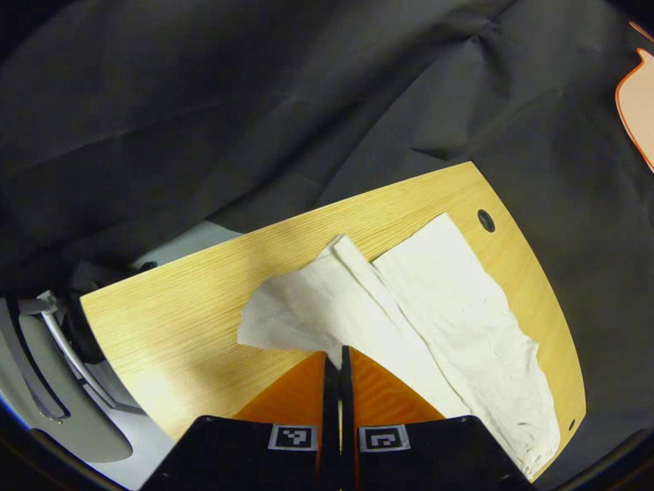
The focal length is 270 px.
I want the depth gap: how far behind the light wooden table at (x=172, y=326) is the surface at (x=423, y=240)?

The surface at (x=423, y=240) is 17.0 centimetres farther back.

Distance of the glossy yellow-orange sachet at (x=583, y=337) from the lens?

I can't spot any glossy yellow-orange sachet.

the surface at (x=177, y=374) further than 9 centimetres from cam

Yes

